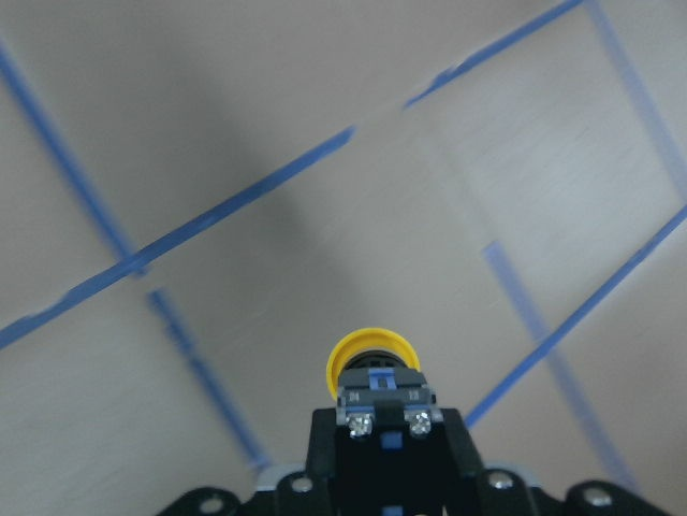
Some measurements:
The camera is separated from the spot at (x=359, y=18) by 41 cm.
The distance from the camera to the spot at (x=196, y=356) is 33 cm.
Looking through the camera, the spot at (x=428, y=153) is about 42 cm away.
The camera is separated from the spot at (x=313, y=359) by 36 cm.
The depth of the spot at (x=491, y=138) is 44 cm.
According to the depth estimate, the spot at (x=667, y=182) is 51 cm from the camera.
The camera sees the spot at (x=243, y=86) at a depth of 37 cm.
